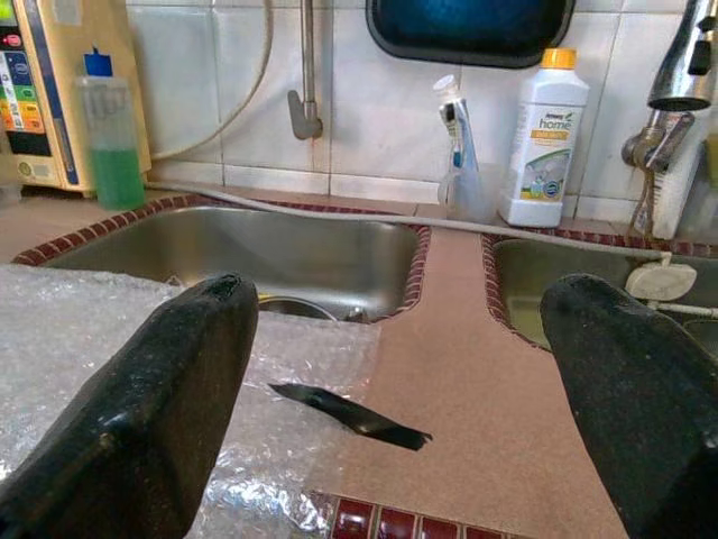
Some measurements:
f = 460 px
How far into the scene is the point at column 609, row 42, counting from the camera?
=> 0.592 m, roughly.
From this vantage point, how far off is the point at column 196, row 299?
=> It's 0.077 m away.
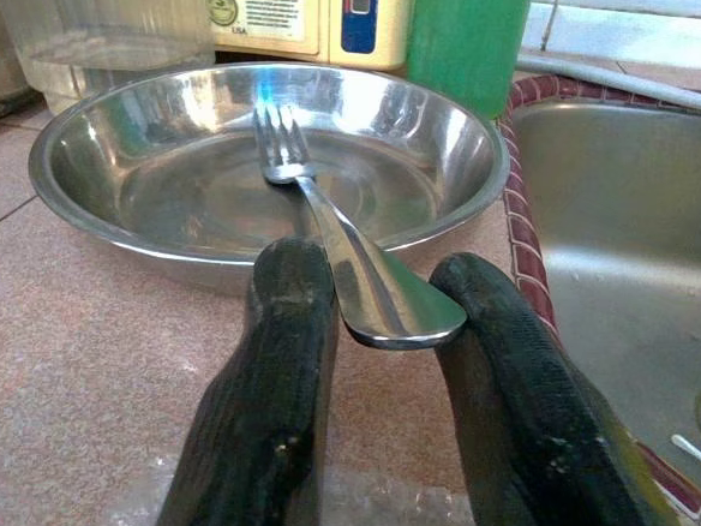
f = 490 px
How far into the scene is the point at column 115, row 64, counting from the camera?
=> 0.229 m, roughly.
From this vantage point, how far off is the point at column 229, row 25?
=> It's 0.269 m away.
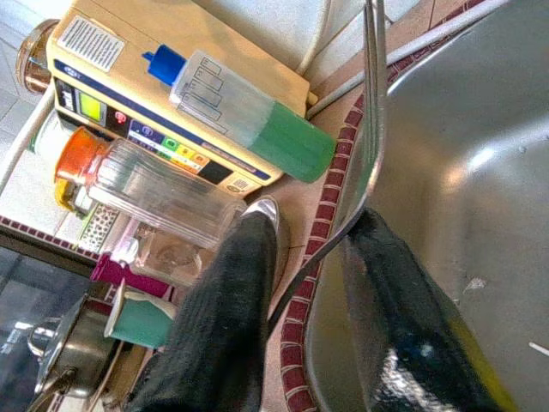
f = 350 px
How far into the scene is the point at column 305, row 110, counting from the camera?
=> 0.463 m, roughly.
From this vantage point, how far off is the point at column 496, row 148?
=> It's 0.358 m away.
